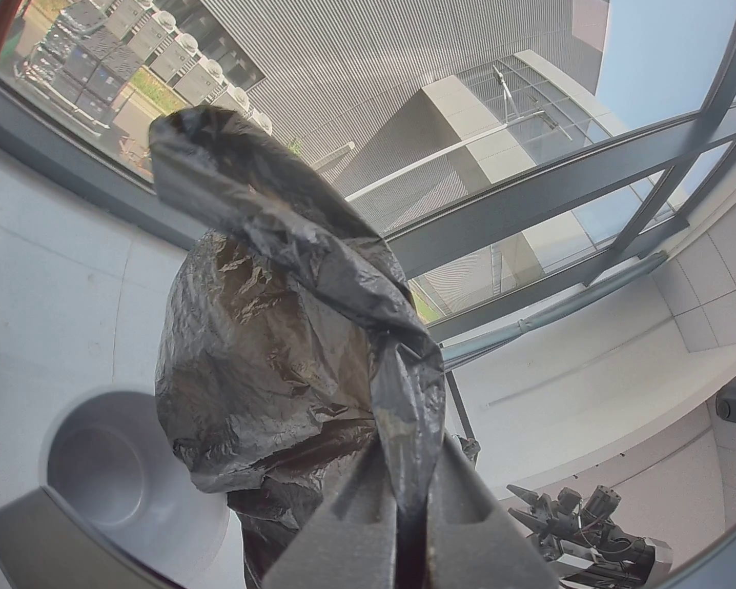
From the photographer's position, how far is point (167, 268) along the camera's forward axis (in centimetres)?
56.0

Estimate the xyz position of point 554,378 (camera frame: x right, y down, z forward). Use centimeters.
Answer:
(211.7, 99.0, 254.7)

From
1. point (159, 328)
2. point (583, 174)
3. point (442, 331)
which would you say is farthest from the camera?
point (442, 331)

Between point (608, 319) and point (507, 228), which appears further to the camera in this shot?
point (608, 319)

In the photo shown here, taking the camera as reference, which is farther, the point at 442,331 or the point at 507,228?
the point at 442,331

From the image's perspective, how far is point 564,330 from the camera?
2611 millimetres

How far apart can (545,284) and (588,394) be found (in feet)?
5.348

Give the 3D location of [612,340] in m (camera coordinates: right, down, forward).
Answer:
(2.784, 0.566, 2.294)

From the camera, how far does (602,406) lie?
7.045 feet

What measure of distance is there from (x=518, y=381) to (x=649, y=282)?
2.084 meters

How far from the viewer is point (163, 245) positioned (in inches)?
22.19

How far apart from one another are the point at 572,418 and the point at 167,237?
3.598 m

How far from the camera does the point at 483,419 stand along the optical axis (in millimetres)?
2810

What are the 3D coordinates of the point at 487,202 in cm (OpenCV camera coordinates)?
(40.2, -31.6, 82.3)

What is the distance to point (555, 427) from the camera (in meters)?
2.374

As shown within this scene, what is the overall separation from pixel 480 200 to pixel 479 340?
7.212 feet

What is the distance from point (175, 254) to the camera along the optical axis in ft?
1.940

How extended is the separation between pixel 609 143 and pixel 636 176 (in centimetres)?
16.1

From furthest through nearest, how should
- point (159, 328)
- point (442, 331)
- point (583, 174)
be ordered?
point (442, 331) → point (583, 174) → point (159, 328)

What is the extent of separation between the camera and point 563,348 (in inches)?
101.44

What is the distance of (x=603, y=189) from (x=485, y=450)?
9.962 feet

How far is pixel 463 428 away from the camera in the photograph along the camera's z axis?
9.382ft
